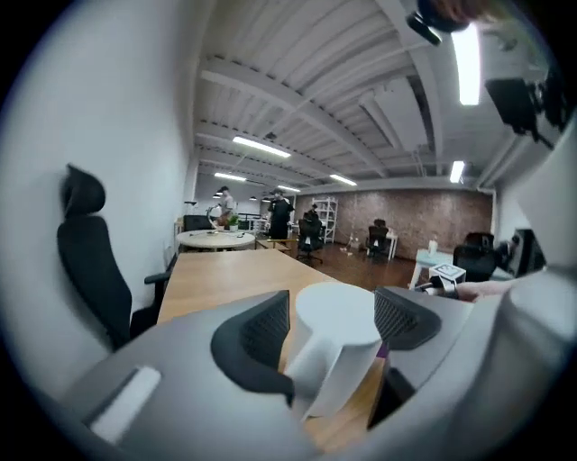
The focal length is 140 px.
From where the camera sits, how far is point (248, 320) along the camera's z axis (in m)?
0.066

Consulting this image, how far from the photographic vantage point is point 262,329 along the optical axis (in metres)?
0.076

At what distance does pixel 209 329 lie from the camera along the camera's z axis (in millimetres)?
53

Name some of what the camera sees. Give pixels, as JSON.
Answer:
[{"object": "handle", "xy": [335, 383]}]
